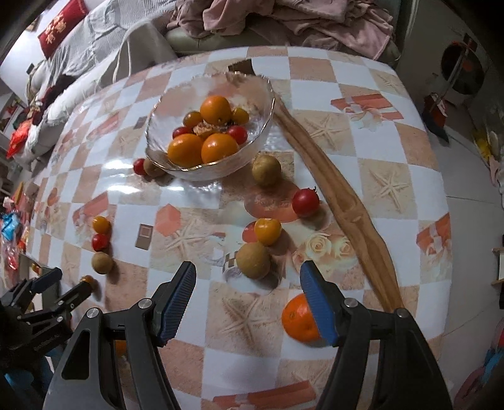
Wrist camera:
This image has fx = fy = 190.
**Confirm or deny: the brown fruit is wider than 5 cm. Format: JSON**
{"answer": false}

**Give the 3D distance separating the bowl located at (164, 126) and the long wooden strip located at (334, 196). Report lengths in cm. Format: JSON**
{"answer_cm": 18}

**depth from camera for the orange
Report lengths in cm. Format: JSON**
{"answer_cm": 11}

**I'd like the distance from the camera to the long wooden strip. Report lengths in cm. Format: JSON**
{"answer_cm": 15}

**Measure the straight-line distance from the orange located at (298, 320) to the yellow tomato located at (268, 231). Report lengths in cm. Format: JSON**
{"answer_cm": 7}

